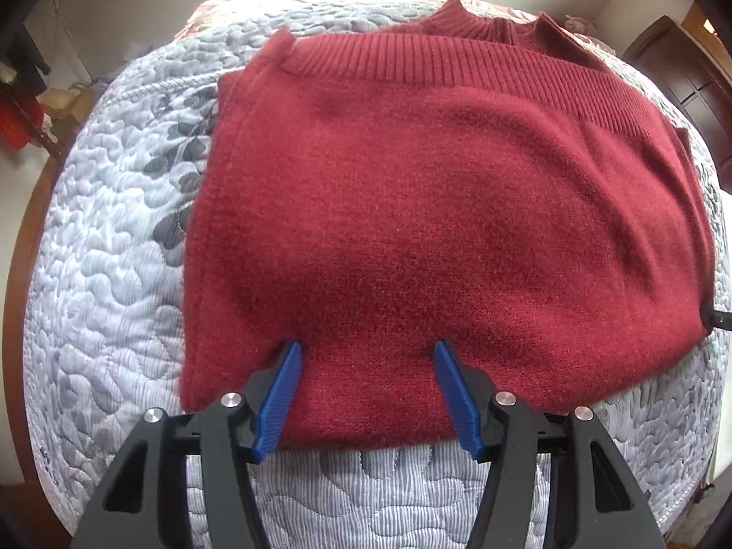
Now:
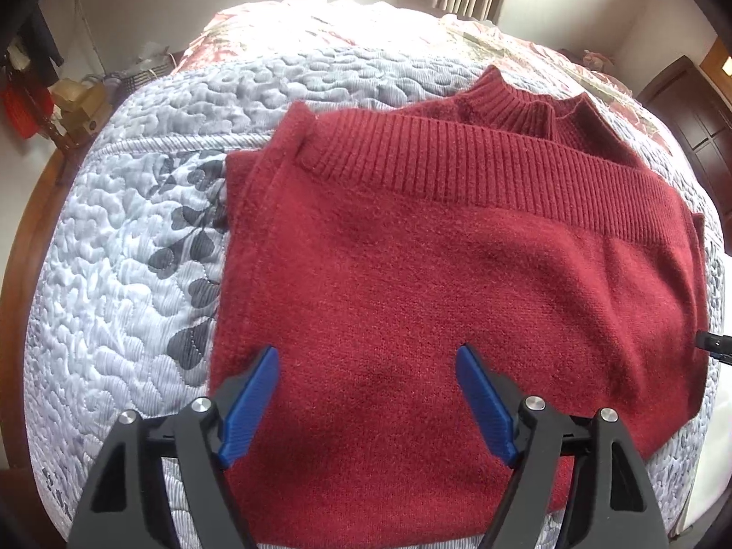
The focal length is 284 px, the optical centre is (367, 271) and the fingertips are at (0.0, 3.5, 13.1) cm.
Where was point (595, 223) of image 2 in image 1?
[566, 107]
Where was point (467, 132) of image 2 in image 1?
[431, 40]
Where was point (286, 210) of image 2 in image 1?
[268, 95]
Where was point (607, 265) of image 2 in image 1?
[587, 142]
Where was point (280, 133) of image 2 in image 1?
[265, 49]
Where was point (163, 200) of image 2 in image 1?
[161, 122]
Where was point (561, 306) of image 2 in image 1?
[542, 158]
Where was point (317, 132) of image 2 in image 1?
[298, 49]
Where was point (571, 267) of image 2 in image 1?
[544, 127]
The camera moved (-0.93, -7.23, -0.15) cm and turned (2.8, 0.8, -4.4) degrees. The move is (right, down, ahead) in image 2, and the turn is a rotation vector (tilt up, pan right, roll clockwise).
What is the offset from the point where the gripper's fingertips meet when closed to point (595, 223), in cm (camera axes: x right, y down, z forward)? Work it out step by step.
Match in image 1: (566, 107)
Lens distortion: too large to triangulate
Estimated depth ≈ 15.8 cm
Right of the camera ≈ 17.0 cm
Down from the camera ≈ -3.6 cm
From the fingertips = (right, down, depth) - fingertips = (17.0, -3.6, 15.8) - (0.0, 3.5, 13.1) = (17.0, -7.1, 2.7) cm
Between the fingers? no
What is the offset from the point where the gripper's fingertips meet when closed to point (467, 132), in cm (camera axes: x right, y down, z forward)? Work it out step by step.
Match in image 1: (431, 40)
Lens distortion: too large to triangulate
Estimated depth ≈ 17.6 cm
Right of the camera ≈ 7.2 cm
Down from the camera ≈ -10.0 cm
From the fingertips = (right, down, depth) - fingertips = (7.2, -10.0, 17.6) - (0.0, 3.5, 13.1) = (7.2, -13.5, 4.5) cm
Between the fingers? no
